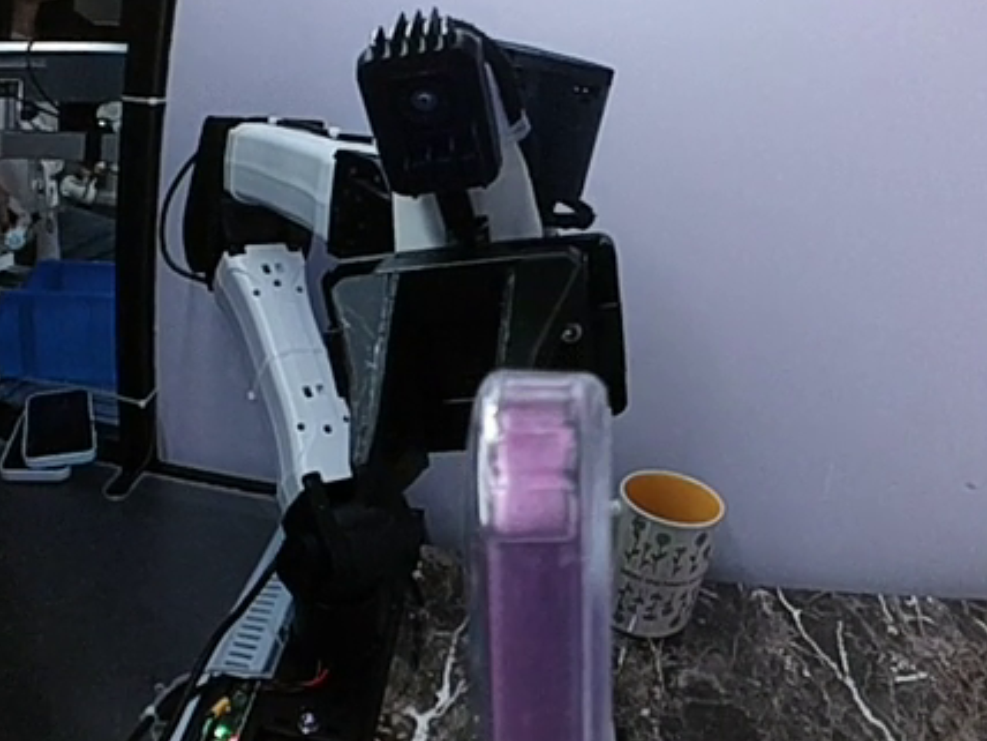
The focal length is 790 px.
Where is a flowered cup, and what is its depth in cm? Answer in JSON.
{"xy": [665, 548], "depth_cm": 59.9}
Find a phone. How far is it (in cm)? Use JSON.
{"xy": [536, 652], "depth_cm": 6.0}
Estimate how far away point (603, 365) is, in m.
0.272
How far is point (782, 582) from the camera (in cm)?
80.3
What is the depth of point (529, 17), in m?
0.596
